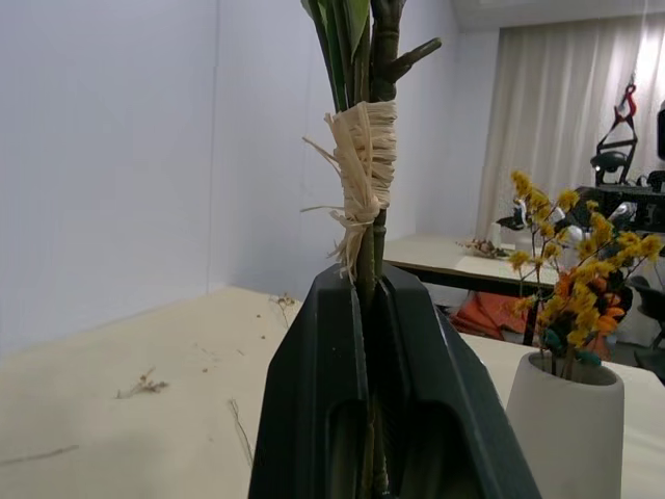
Q: The raffia binding at x=364, y=167 — depth?
A: roughly 8.3 cm
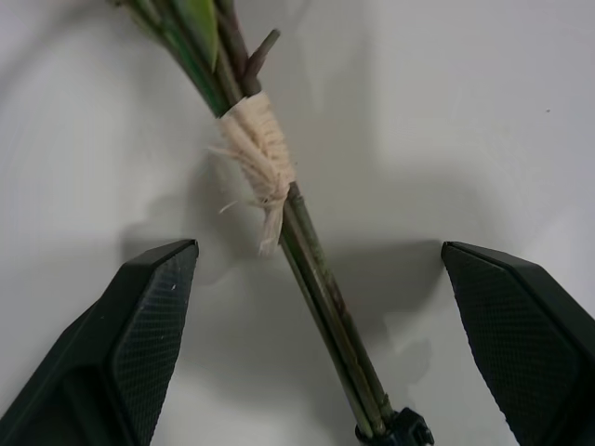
Q: The green stems at x=320, y=303 — depth?
A: roughly 9.1 cm
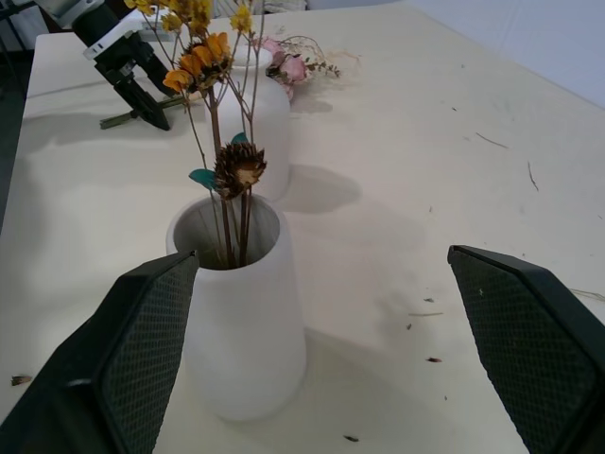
Q: The spot at pixel x=324, y=97 — depth?
A: roughly 52.1 cm
